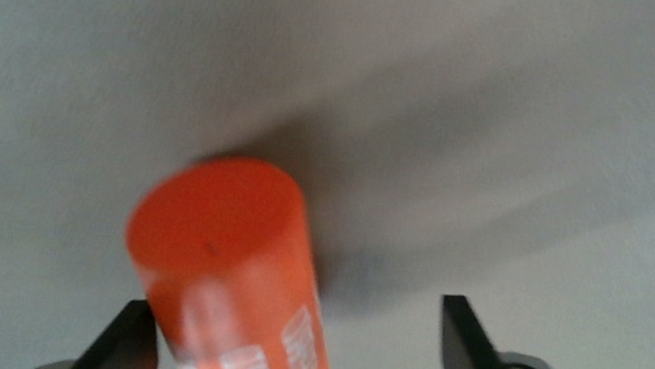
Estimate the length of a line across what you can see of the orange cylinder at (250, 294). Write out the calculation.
Actual span ≈ 4.2 cm
Edge pixels: (153, 309), (315, 285)
Apparent span = √((315 − 153)² + (309 − 285)²) = 164 px
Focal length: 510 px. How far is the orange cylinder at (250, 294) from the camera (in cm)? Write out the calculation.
Distance from the camera = focal length × actual span / apparent span = 510 × 4.2 / 164 = 13.1 cm
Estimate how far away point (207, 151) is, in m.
0.145
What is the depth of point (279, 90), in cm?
13.6
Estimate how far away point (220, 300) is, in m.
0.115
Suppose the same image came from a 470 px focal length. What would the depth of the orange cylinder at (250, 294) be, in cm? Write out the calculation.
Distance from the camera = focal length × actual span / apparent span = 470 × 4.2 / 164 = 12.0 cm
